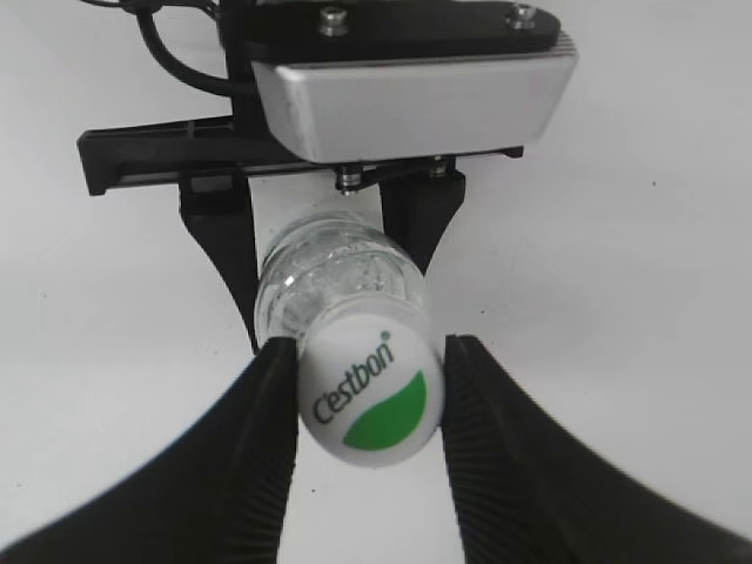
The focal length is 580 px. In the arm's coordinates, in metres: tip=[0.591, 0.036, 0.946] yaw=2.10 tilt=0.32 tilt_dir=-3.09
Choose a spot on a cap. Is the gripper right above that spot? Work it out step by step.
Cap: pixel (370, 400)
Going straight down, the gripper lands at: (373, 381)
Offset right in the image ~ -0.002 m
Offset up in the image ~ -0.001 m
Image right, in the arm's axes = (cos(yaw), sin(yaw)) = (cos(2.10), sin(2.10)) = (-0.505, 0.863)
Image up, in the arm's axes = (-sin(yaw), cos(yaw)) = (-0.863, -0.505)
Move = offset right * image right + offset up * image up = -0.002 * (-0.505, 0.863) + (-0.001) * (-0.863, -0.505) = (0.002, -0.001) m
Target = tip + move = (0.591, 0.036) + (0.002, -0.001) = (0.593, 0.035) m
Distance to move = sqrt(0.002**2 + (-0.001)**2) = 0.002 m
Lined up (within 0.02 m)? 0.002 < 0.02, so yes
